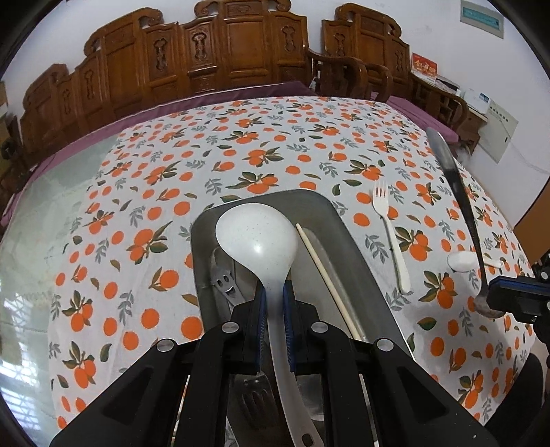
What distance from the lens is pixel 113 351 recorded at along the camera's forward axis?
0.457 ft

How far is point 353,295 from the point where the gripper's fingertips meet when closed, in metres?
0.088

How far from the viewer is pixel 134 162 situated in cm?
32.3

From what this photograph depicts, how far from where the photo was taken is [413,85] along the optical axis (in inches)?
38.58

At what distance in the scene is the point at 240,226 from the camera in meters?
0.124

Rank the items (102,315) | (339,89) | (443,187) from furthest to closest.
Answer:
(339,89)
(443,187)
(102,315)

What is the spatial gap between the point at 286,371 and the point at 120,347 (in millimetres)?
167

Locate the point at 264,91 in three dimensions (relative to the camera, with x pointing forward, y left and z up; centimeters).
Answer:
(86.6, 5.0, 69.4)

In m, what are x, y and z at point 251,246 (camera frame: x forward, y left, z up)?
(0.120, 0.013, -0.007)

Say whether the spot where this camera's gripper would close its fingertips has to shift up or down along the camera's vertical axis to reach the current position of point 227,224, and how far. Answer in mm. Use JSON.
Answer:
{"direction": "up", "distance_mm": 40}

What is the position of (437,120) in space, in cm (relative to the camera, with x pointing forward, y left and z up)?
(82.7, -95.1, 66.4)

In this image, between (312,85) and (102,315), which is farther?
(312,85)

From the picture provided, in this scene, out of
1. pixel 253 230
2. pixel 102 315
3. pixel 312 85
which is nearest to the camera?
pixel 253 230

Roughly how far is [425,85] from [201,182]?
156.2 centimetres

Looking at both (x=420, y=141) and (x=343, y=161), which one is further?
(x=420, y=141)

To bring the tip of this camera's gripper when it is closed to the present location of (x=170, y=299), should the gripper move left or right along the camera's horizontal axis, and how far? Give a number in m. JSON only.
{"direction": "left", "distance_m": 0.101}

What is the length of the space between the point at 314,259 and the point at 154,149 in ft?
1.201

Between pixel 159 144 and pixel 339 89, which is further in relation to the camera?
pixel 339 89

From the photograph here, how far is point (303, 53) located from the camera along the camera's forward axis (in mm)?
865

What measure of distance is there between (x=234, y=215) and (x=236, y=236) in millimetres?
16

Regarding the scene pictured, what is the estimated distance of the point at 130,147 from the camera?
1.188ft

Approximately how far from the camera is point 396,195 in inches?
10.70

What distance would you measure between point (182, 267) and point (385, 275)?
0.211 meters

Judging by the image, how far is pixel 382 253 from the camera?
0.213m

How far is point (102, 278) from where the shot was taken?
0.610 feet

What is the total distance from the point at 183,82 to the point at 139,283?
1.140 metres

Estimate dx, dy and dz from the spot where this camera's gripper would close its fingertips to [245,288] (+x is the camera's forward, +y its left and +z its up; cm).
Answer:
(5.8, 2.6, -1.5)
